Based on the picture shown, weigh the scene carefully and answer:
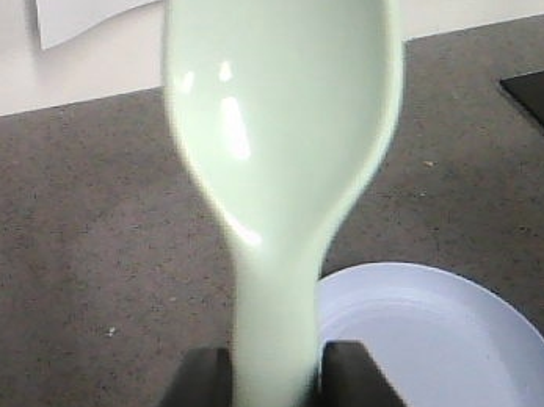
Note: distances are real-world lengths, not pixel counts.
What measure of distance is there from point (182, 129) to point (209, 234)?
53.1cm

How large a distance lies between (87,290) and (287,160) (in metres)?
0.505

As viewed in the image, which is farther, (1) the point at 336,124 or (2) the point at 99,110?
(2) the point at 99,110

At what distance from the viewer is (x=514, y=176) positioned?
75.9 centimetres

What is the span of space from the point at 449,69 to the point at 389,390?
809mm

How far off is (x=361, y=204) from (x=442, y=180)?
0.092 m

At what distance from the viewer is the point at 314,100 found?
0.133 metres

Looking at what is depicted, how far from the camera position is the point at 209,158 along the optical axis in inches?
5.14

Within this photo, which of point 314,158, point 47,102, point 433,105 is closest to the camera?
point 314,158

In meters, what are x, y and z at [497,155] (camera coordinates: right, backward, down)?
(0.224, -0.777, -0.048)

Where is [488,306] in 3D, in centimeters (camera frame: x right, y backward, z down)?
(17.0, -61.4, 8.0)

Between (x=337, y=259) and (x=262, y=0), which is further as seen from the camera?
(x=337, y=259)

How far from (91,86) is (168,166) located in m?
0.123

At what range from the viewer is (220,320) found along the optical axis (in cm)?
60.3

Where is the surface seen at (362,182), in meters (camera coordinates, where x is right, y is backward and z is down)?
(0.015, -0.129, -0.004)

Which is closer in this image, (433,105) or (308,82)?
(308,82)

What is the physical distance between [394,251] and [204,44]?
554mm

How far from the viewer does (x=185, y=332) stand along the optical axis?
0.592m

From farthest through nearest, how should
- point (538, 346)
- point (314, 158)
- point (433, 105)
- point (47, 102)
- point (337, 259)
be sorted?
point (433, 105)
point (47, 102)
point (337, 259)
point (538, 346)
point (314, 158)

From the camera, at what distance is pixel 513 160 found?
77.5 centimetres

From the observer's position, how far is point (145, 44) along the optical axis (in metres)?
0.750

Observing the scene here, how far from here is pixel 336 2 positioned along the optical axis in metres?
0.135

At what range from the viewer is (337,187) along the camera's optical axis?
0.129m
